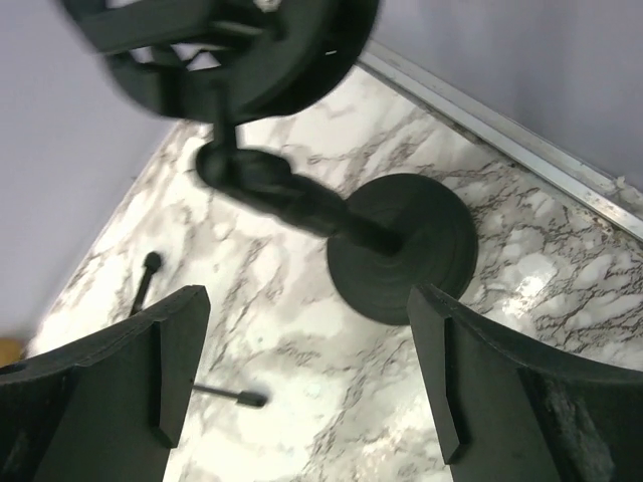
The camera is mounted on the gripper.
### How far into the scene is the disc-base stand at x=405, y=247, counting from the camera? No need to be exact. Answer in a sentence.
The disc-base stand at x=405, y=247 sits 11 inches from the camera.

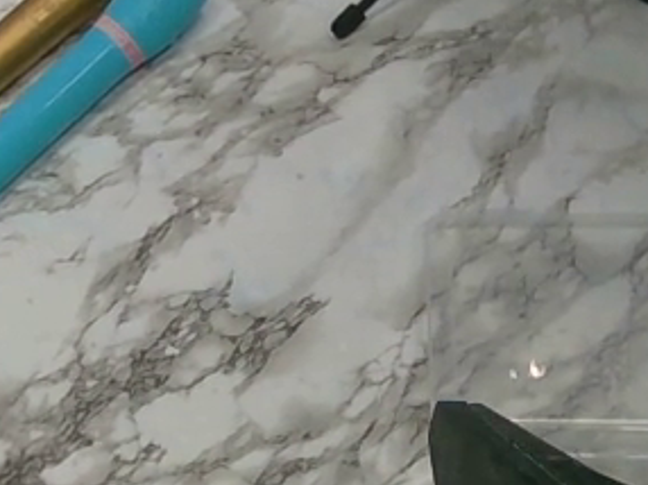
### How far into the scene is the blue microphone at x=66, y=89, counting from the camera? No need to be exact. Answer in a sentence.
The blue microphone at x=66, y=89 sits 21 inches from the camera.

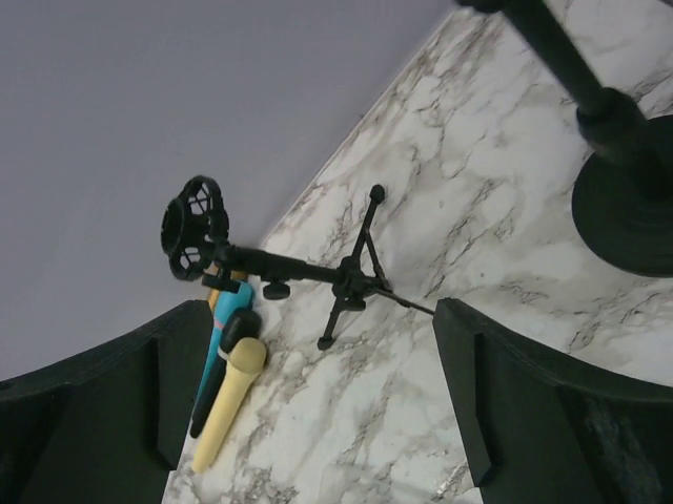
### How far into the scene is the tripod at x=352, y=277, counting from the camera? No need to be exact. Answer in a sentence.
The tripod at x=352, y=277 sits 15 inches from the camera.

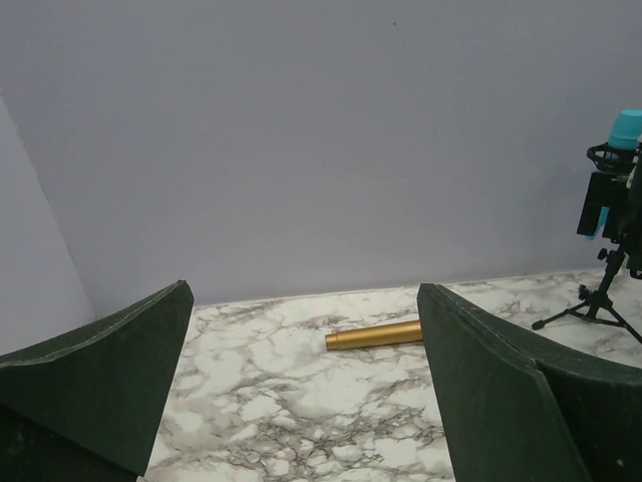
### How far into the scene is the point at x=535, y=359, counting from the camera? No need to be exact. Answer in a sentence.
The point at x=535, y=359 sits 3 inches from the camera.

